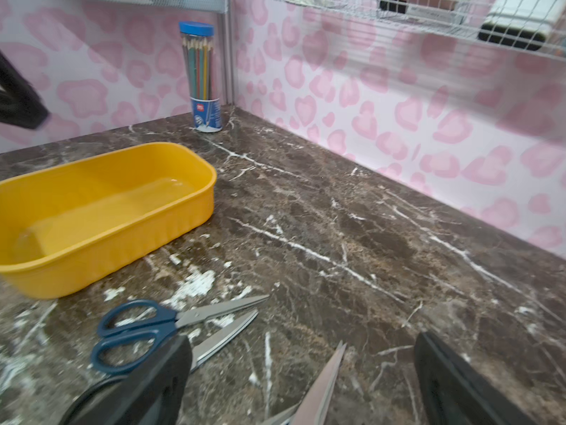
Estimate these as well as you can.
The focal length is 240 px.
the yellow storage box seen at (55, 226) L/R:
Left
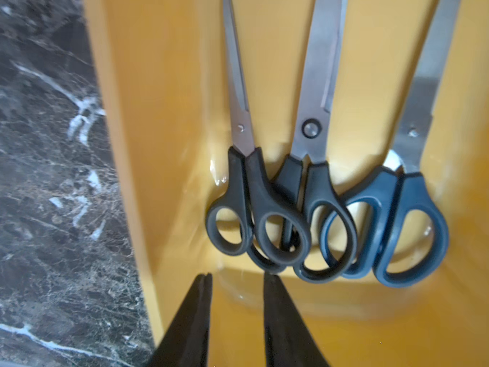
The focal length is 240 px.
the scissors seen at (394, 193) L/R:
Right
